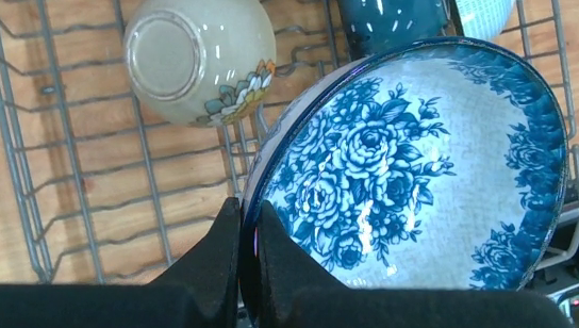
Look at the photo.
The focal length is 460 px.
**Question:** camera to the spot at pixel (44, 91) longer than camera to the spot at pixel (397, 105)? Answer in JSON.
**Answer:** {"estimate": true}

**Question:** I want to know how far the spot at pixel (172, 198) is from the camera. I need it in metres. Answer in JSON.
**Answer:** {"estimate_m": 0.390}

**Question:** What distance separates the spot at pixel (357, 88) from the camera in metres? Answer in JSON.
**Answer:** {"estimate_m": 0.158}

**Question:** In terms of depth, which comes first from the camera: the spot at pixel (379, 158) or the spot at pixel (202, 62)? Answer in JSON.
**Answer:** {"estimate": "spot at pixel (379, 158)"}

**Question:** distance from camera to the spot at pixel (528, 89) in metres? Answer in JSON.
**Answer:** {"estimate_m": 0.151}

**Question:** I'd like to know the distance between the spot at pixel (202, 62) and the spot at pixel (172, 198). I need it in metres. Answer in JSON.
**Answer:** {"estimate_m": 0.146}

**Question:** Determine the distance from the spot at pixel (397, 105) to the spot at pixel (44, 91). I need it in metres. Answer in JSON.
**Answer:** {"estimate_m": 0.293}

